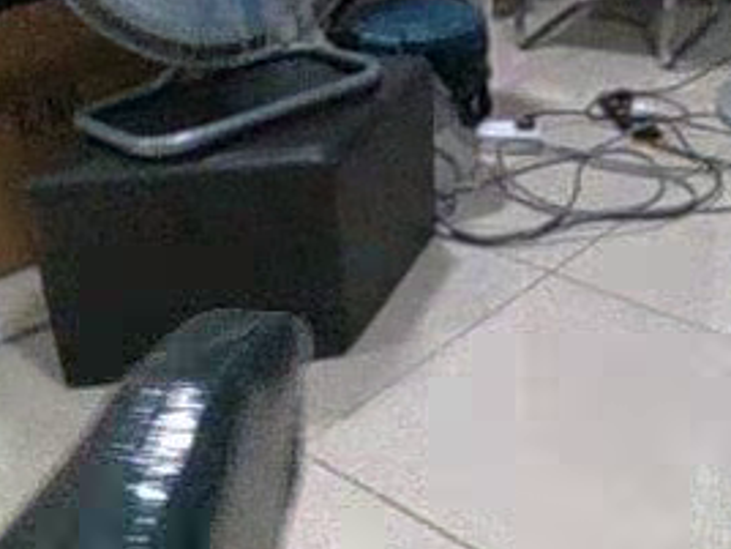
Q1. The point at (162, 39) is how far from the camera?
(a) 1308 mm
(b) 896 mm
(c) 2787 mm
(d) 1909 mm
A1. (a)

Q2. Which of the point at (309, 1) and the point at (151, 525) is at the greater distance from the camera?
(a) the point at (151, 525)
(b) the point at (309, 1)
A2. (b)

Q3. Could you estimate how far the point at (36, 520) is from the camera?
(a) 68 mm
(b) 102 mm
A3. (a)

